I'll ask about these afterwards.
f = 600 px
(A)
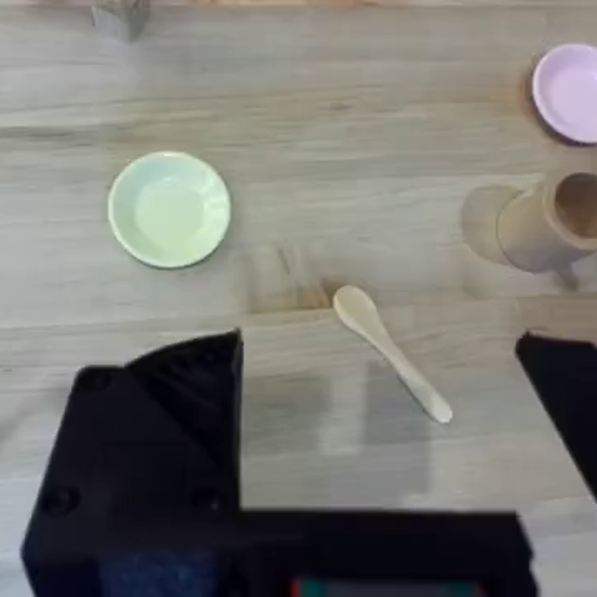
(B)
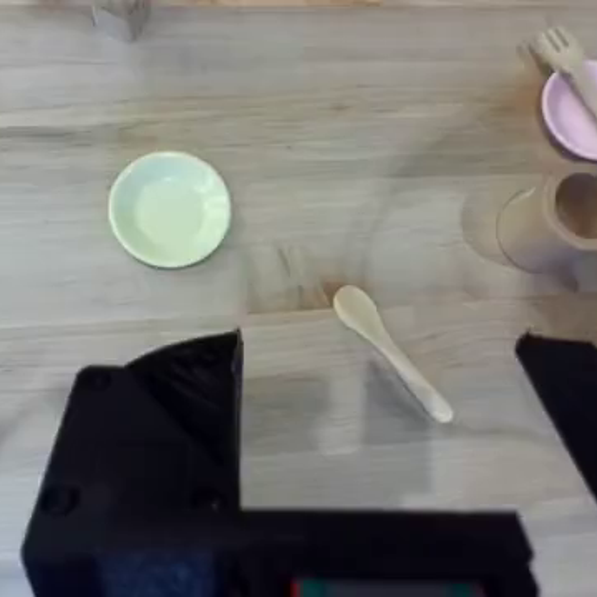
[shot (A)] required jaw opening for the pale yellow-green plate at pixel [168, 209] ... 8.0 cm
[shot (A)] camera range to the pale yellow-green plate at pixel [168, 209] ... 40.4 cm
